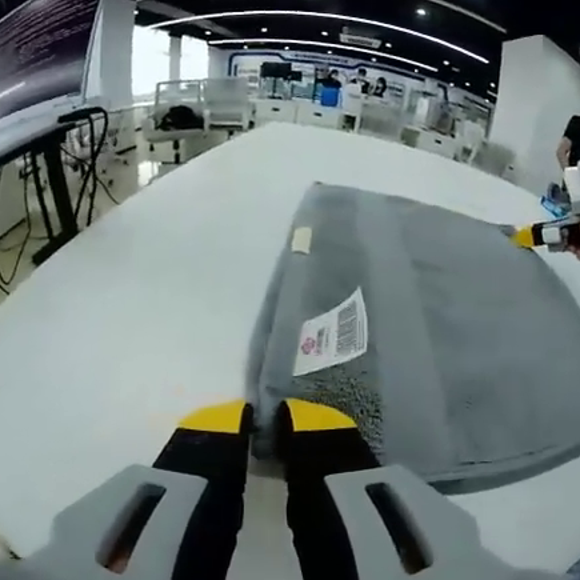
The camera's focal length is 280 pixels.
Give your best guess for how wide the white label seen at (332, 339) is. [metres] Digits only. 0.044
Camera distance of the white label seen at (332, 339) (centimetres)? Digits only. 14.2
